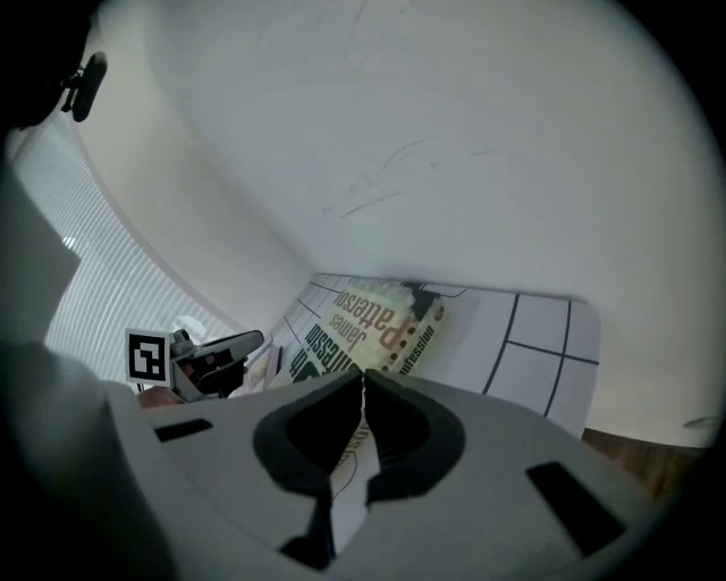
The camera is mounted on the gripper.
paperback visible? -> Yes
